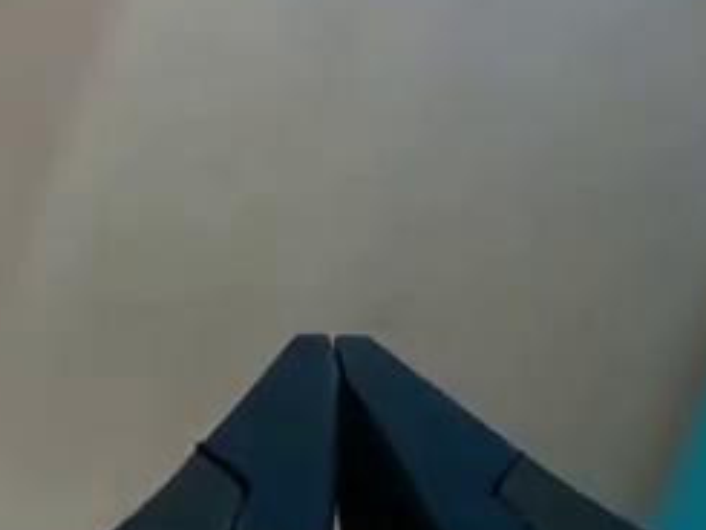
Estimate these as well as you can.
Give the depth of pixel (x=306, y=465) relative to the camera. about 7.3 centimeters
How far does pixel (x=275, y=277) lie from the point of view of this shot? about 18.6 centimeters
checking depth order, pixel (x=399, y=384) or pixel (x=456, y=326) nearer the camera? pixel (x=399, y=384)
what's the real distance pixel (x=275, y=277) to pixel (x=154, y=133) about 3.7 centimeters
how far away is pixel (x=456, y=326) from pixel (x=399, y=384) about 10.4 centimeters
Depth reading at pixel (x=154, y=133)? about 18.1 centimeters
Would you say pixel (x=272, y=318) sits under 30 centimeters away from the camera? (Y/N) Y
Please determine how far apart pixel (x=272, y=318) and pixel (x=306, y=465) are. about 11.4 centimeters
